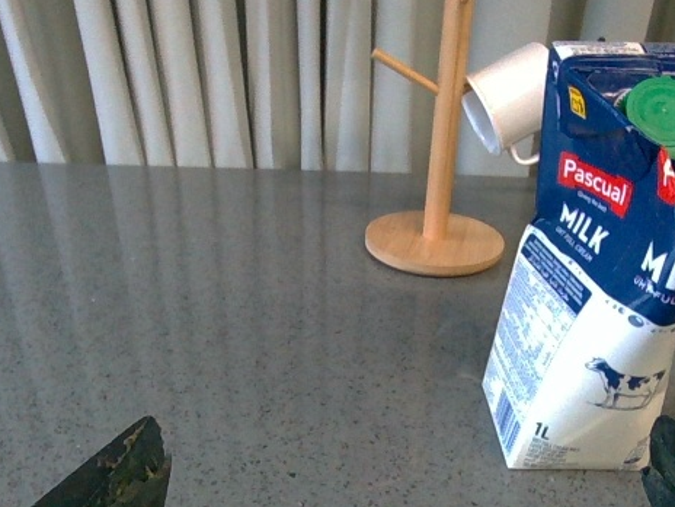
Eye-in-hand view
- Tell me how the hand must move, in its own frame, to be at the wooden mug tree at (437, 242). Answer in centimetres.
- Right by 7.6 centimetres, then down by 14.6 centimetres, then forward by 40.6 centimetres
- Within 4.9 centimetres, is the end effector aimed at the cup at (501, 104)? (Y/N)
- N
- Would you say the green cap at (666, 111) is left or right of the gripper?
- Right
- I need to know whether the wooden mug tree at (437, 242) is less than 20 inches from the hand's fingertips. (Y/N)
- Y
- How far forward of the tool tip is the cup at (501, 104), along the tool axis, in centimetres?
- About 39.0 centimetres
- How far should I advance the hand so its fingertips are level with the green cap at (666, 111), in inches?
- About 5.9 inches
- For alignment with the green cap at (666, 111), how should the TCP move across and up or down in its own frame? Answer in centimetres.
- Right by 11.4 centimetres, then up by 2.3 centimetres
